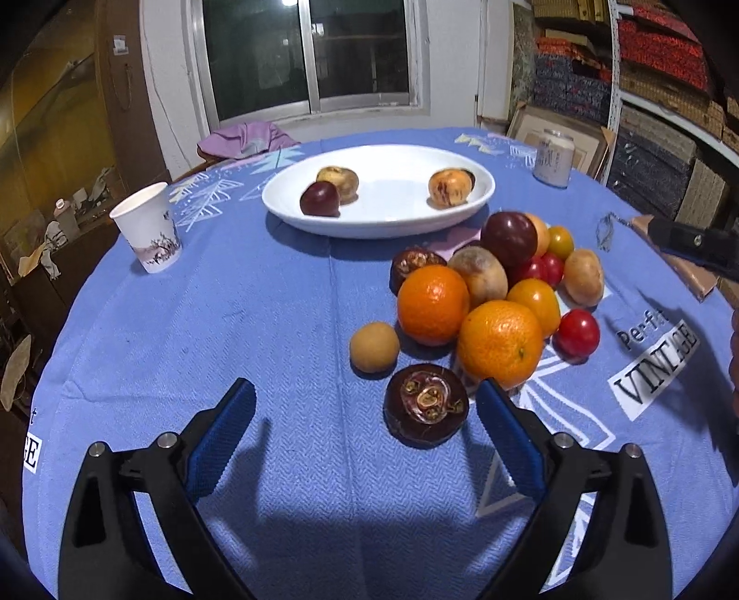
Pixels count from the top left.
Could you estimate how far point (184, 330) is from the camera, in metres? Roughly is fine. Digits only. 0.19
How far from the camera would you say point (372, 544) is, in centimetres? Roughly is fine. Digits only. 9
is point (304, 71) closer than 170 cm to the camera Yes.
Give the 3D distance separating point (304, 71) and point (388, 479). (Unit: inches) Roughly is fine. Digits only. 63
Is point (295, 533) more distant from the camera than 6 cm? Yes.
